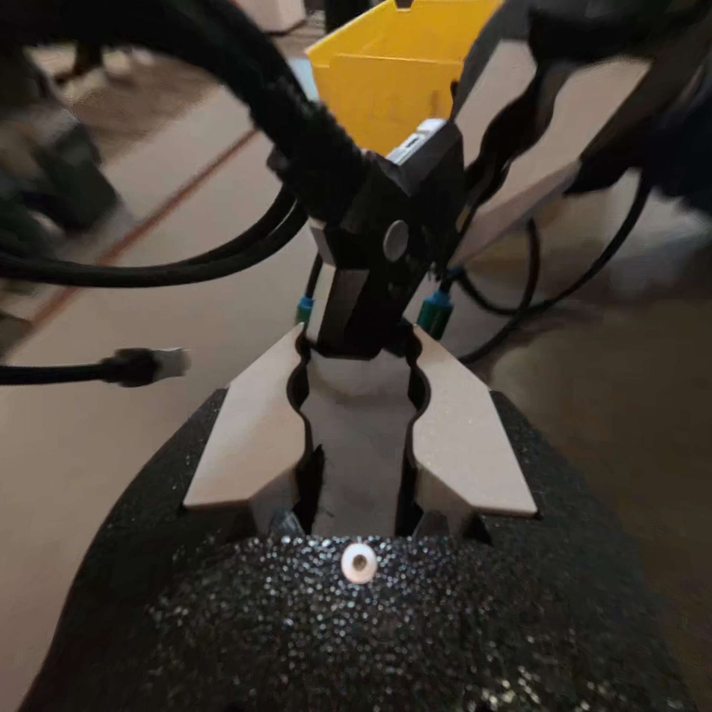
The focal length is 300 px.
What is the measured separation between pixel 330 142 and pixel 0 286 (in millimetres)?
428

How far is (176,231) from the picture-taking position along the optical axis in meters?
0.338

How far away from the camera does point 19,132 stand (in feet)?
0.957

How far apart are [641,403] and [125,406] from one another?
36.0cm

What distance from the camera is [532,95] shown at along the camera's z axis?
140 mm

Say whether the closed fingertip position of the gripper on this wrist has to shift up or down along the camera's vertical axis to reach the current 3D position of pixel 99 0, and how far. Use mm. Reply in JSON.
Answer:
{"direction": "up", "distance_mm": 46}

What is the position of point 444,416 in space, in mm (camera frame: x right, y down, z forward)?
(25, 17, 83)

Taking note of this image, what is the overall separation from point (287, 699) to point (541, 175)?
0.582 ft

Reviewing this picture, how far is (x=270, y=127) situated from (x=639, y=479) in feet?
0.790

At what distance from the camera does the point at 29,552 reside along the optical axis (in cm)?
18.1

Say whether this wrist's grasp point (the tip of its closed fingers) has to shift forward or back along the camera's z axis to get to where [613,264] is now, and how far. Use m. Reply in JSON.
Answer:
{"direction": "forward", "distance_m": 0.103}

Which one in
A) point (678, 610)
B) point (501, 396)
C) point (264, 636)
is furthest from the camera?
point (678, 610)

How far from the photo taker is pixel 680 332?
0.216 m

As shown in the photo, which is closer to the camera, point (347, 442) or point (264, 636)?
point (264, 636)

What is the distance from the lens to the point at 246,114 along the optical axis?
0.493 m

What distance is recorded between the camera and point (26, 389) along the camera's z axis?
9.57 inches

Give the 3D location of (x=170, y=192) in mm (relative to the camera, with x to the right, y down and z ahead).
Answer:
(-238, -209, 383)

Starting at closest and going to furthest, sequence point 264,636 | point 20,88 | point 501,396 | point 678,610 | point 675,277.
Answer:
point 264,636 < point 501,396 < point 678,610 < point 675,277 < point 20,88

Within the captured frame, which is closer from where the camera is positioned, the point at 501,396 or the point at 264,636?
the point at 264,636

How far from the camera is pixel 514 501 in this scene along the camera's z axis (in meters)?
0.063

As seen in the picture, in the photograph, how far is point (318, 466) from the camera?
190mm

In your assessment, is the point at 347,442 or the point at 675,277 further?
the point at 675,277

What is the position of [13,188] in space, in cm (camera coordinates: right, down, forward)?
(-34.4, -16.8, 30.0)

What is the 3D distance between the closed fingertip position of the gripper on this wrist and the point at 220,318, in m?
0.165

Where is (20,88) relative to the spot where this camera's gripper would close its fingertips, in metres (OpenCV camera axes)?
(-0.385, -0.291, 0.191)

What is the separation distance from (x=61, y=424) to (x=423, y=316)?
0.901ft

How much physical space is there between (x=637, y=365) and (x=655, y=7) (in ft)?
0.606
